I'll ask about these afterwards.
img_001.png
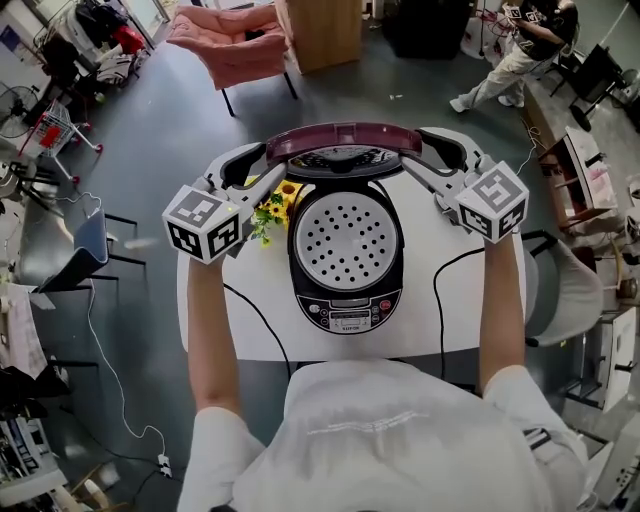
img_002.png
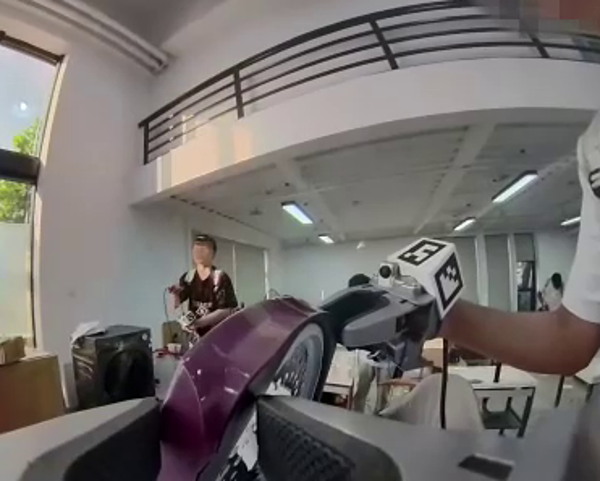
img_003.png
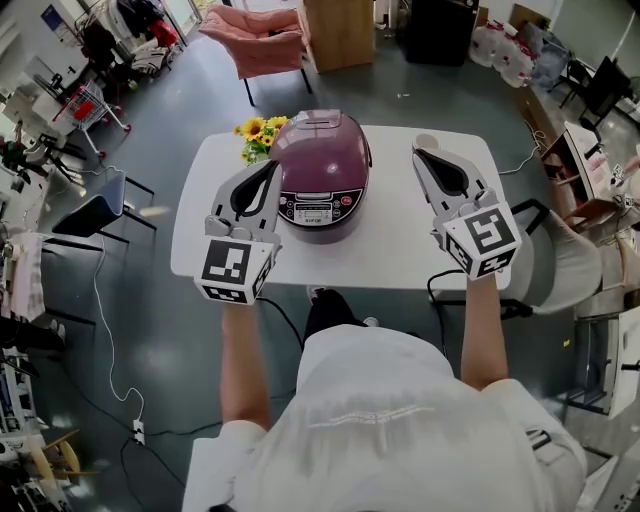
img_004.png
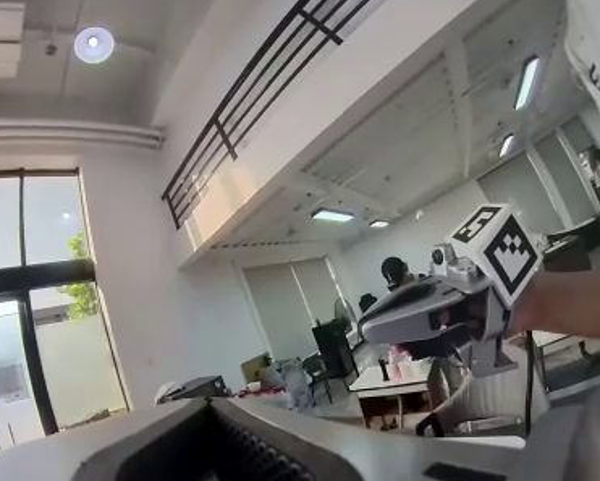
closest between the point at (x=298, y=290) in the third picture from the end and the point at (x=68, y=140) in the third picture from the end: The point at (x=68, y=140) in the third picture from the end
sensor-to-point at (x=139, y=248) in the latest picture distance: 9.5 ft
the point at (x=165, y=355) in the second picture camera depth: 7.3 ft
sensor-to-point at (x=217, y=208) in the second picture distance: 13.9 ft
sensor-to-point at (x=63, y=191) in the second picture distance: 5.9 ft
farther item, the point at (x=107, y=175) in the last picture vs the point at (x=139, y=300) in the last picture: The point at (x=107, y=175) in the last picture
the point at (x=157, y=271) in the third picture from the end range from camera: 9.8 ft
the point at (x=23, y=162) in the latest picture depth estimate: 6.7 ft
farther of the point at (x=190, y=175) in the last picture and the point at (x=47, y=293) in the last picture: The point at (x=190, y=175) in the last picture
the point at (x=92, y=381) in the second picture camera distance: 4.0 ft
